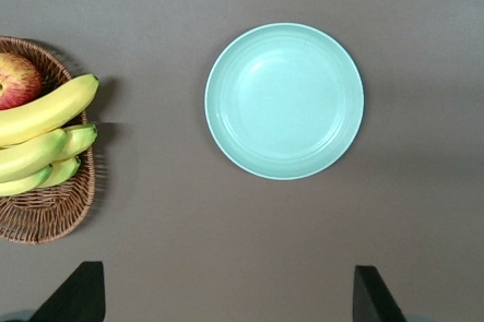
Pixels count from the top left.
- To protect a centred gripper from the wicker basket located at <38, 216>, on which side should a bumper pad go, left or right?
= left
- Would panning the wrist camera slightly right bring the red-yellow apple located at <4, 80> nearer the image centre?
= no
- To centre the wicker basket located at <38, 216> in view, should the wrist camera pan left or right?
= left
- If only a small saucer is free to put one down on, which would fit on it more easily, the red-yellow apple located at <4, 80> or the mint-green plate located at <283, 91>?
= the red-yellow apple
- Cutting the print down the middle and keeping only the left piece, would you still have most of the red-yellow apple located at <4, 80>?
= yes
